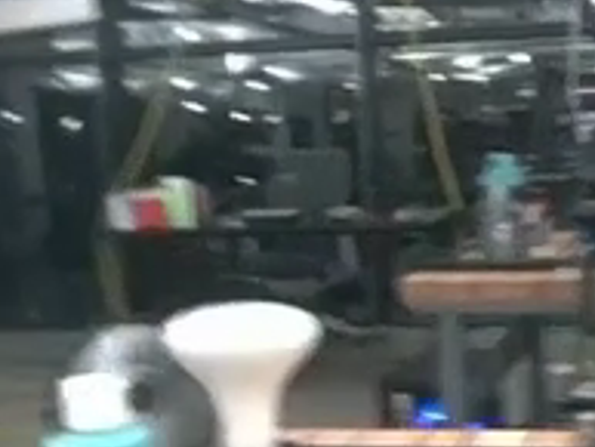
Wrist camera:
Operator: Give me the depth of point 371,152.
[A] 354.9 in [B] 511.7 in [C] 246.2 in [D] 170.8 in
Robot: D
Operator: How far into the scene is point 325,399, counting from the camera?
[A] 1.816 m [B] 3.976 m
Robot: B
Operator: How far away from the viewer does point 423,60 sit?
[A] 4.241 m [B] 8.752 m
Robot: A
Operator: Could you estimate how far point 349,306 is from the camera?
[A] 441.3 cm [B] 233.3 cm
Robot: A
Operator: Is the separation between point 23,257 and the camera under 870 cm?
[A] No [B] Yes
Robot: B
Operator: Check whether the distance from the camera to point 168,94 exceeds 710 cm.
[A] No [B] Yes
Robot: A
